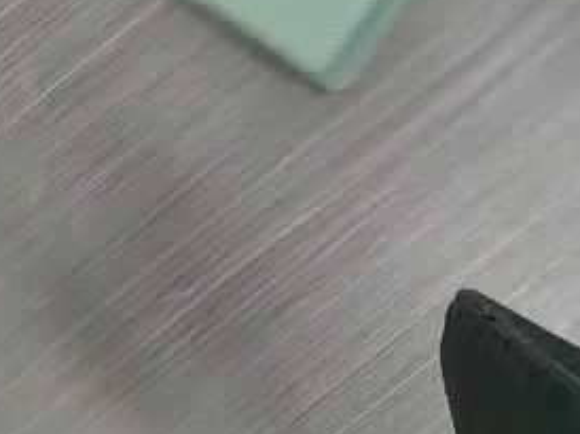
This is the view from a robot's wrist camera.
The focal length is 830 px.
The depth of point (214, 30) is 289 mm.
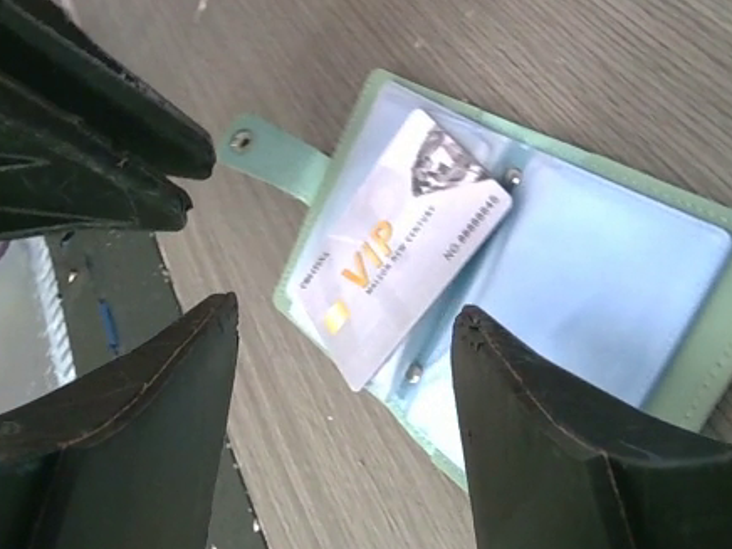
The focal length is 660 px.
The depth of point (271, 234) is 285 mm.
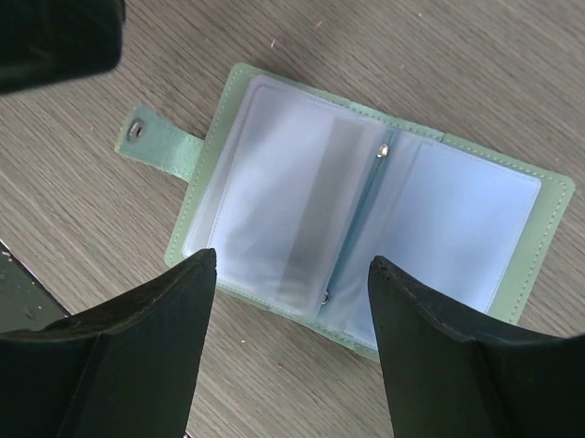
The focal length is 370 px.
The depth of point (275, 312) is 176 mm.
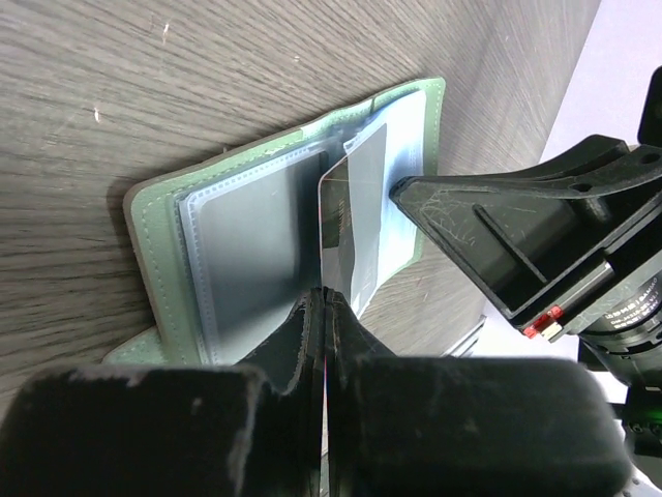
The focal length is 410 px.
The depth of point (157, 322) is 108 mm.
